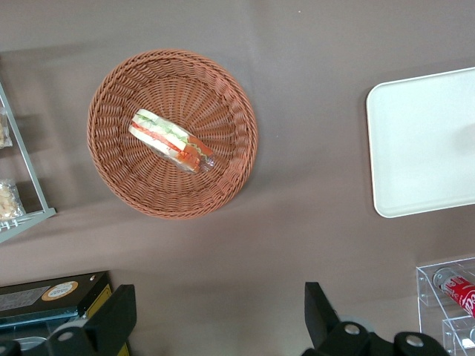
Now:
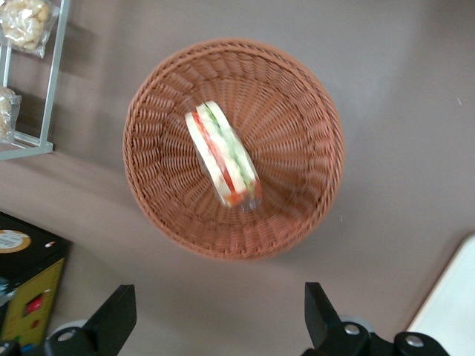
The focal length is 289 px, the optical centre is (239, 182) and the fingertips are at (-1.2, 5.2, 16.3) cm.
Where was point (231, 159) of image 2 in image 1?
[168, 133]
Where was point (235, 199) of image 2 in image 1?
[187, 159]
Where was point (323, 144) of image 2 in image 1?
[228, 92]
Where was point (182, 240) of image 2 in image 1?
[178, 214]
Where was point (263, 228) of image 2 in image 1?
[228, 174]
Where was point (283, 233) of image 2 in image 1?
[241, 167]
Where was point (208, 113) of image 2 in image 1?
[141, 117]
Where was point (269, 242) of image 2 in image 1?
[235, 179]
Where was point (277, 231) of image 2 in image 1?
[237, 169]
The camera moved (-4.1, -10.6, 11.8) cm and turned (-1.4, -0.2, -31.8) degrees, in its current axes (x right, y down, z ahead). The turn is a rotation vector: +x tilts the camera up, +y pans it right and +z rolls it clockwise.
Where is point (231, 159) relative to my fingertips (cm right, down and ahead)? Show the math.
Match in image 1: (168, 133)
Lens distortion: small
Corrected for the turn = (168, 133) rotated by (1.4, 0.2, 31.8) degrees = (207, 96)
Disparity in y = 96 - 159 = -63 px
Pixels from centre = 96 - 182 = -86 px
Depth = (focal length · move down - pixels from centre · move ahead) / disparity = (289 · (-10.6) - (-86) · 11.8) / (-63) = (-3063.4 - (-1014.8)) / (-63) = -2048.6 / (-63) = 32.5 cm
Right of the camera = (x - centre x) · depth / focal length = (231 - 239) · 32.5 / 289 = -0.9 cm
Down from the camera = (y - centre y) · depth / focal length = (159 - 182) · 32.5 / 289 = -2.6 cm
From the fingertips = (right, down, depth) - fingertips = (-0.9, -2.6, 32.5) - (-1.2, 5.2, 16.3) = (0.3, -7.8, 16.2) cm
If I closed now, would that point be between the fingertips? no
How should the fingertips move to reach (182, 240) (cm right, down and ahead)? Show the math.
Match in image 1: (178, 214)
Lens distortion: small
Corrected for the turn = (178, 214) rotated by (1.4, 0.2, 31.8) degrees = (173, 171)
Disparity in y = 171 - 240 = -69 px
Pixels from centre = 171 - 182 = -11 px
Depth = (focal length · move down - pixels from centre · move ahead) / disparity = (289 · (-10.6) - (-11) · 11.8) / (-69) = (-3063.4 - (-129.8)) / (-69) = -2933.6 / (-69) = 42.5 cm
Right of the camera = (x - centre x) · depth / focal length = (182 - 239) · 42.5 / 289 = -8.4 cm
Down from the camera = (y - centre y) · depth / focal length = (240 - 182) · 42.5 / 289 = 8.5 cm
From the fingertips = (right, down, depth) - fingertips = (-8.4, 8.5, 42.5) - (-1.2, 5.2, 16.3) = (-7.2, 3.3, 26.2) cm
If I closed now, would that point be between the fingertips? no
